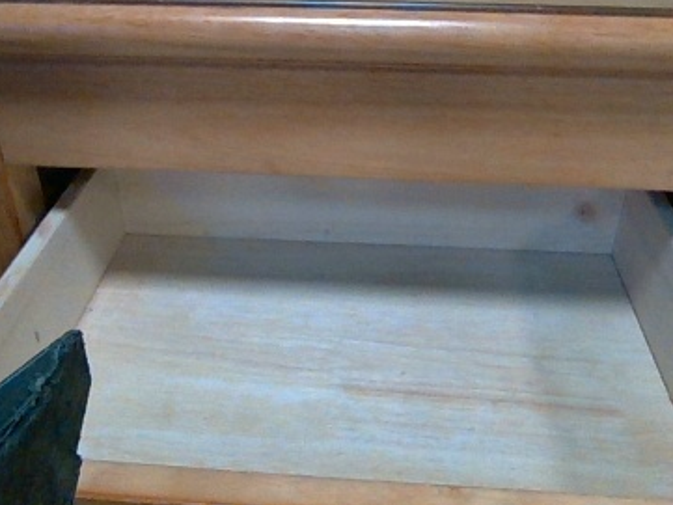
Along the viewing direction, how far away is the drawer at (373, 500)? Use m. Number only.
0.230
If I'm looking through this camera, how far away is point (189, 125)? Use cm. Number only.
35.8
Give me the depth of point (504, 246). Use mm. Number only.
508
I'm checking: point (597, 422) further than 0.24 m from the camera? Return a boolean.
True
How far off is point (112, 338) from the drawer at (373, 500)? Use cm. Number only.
24.9
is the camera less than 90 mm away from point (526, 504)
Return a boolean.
False
